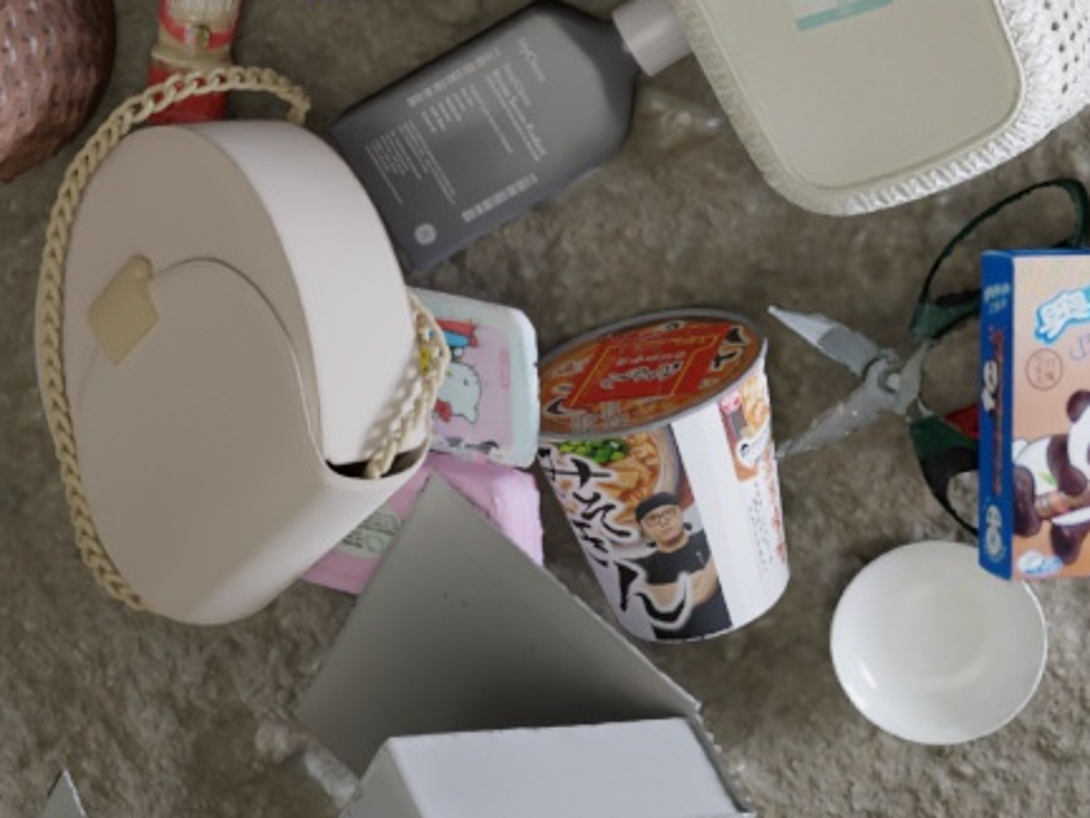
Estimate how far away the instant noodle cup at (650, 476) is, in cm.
109.6
